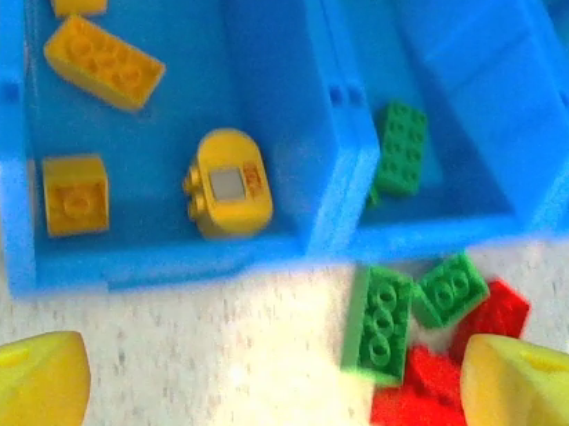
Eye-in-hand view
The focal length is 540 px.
If the robot pushed the green brick at (452, 290) sideways toward the yellow-orange lego at (90, 57), would it push to the left or right, as seen by the camera? -> left
If you're looking at the green brick at (452, 290) in the image and want to look at the yellow-orange lego at (90, 57) next, which way do you shift your gaze, right or left? -> left
